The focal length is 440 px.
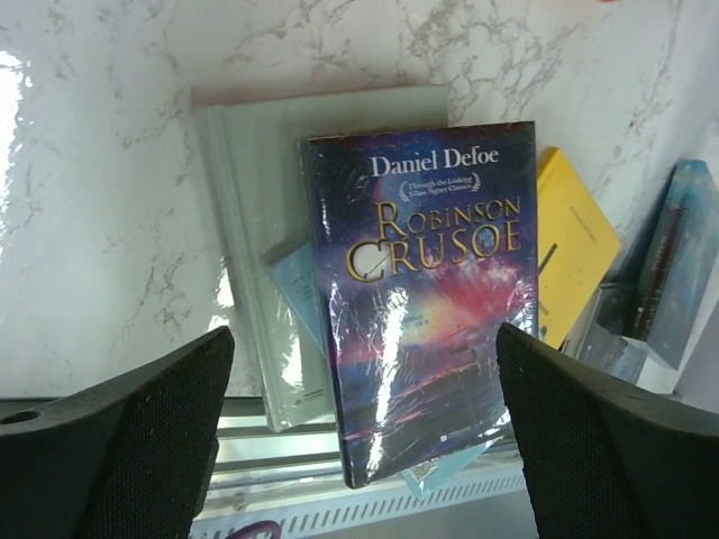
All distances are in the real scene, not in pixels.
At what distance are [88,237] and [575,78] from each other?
393 mm

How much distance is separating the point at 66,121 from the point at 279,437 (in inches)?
10.00

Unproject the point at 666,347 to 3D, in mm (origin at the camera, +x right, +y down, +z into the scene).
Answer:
(356, 90, 515)

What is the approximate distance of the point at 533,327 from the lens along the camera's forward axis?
311 millimetres

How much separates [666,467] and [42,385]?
295 mm

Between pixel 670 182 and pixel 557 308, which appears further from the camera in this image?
pixel 670 182

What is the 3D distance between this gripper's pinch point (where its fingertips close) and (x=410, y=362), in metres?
0.135

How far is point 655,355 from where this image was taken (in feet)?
1.692

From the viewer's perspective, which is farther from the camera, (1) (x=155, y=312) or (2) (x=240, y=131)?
(1) (x=155, y=312)

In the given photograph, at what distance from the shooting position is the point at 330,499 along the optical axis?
0.394 metres

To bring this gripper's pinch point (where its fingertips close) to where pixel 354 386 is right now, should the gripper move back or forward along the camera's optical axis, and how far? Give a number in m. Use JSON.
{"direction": "forward", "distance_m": 0.117}

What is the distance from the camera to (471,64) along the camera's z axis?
0.321 m

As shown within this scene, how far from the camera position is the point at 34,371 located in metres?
0.243

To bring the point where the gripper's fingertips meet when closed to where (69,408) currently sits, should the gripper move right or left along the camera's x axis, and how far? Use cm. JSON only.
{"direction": "left", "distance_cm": 5.1}

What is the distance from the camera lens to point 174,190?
0.249m

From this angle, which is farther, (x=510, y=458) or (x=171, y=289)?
(x=510, y=458)

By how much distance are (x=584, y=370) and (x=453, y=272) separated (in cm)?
17.7

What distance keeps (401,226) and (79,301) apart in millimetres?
186

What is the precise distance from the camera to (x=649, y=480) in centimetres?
6.6

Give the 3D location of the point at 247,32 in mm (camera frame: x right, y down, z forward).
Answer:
(-65, -132, 241)

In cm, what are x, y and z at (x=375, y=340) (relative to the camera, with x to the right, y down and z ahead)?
(0.6, 4.2, 26.4)

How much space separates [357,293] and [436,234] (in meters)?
0.060

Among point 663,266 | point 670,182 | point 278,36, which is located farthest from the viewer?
point 670,182

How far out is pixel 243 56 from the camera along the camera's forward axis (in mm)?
244

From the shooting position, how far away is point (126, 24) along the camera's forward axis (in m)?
0.213

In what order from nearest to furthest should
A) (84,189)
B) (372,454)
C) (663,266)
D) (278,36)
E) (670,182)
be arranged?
(84,189), (278,36), (372,454), (663,266), (670,182)

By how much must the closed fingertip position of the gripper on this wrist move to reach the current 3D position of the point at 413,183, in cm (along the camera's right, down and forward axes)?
(2.9, -6.9, 10.4)
